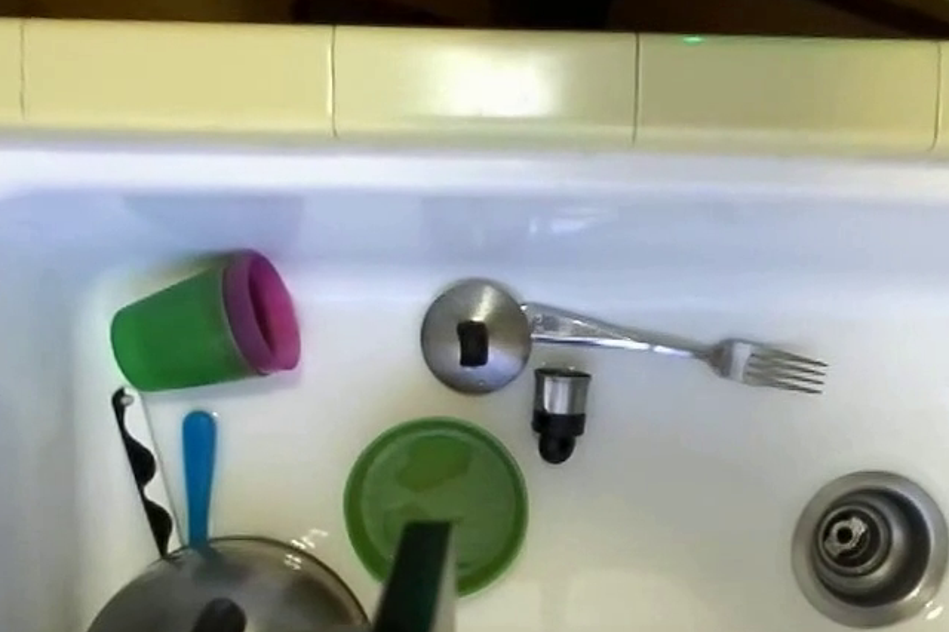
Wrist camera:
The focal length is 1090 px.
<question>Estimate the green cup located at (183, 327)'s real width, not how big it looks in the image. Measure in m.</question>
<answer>0.071 meters</answer>
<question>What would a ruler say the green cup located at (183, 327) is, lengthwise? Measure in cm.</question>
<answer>11.7 centimeters</answer>
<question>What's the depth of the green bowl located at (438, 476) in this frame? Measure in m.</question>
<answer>0.726 meters</answer>
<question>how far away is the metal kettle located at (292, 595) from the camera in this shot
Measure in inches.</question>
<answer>27.8 inches</answer>
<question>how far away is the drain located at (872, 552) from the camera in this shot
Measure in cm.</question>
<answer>76.9 centimeters</answer>
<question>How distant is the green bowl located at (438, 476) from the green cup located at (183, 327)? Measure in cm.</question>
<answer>18.9 centimeters</answer>
